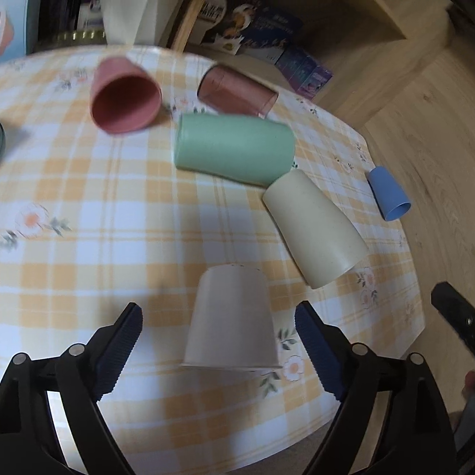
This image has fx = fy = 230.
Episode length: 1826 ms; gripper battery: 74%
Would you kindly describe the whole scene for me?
Several cups in different colours are spread over a table with a checked, floral covering, some lying on their sides and one standing upside down near the gripper. The dark jaws of a gripper reach in from the bottom of the view. Beyond the table there is a wooden shelf holding some boxes, and a wood-look floor.

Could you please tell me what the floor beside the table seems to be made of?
The floor seems to be made of wood or a wood-look material.

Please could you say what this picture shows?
It shows a robot or hand-held gripper over a table with a number of colourful cups scattered on it.

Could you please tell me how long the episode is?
The episode is 1826 ms long.

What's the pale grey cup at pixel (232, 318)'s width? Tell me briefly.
About 5.1 cm across.

